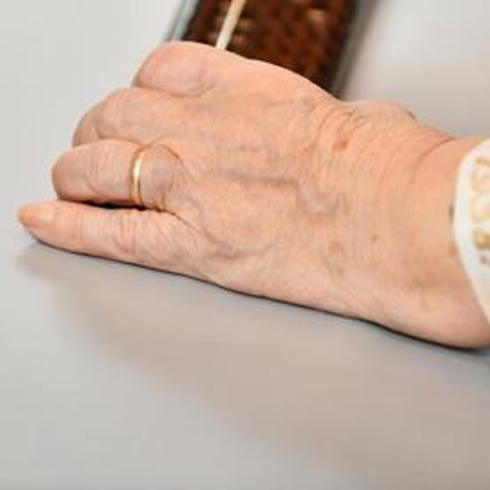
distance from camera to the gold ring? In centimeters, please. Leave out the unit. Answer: 50.9
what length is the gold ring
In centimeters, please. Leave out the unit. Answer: 1.9
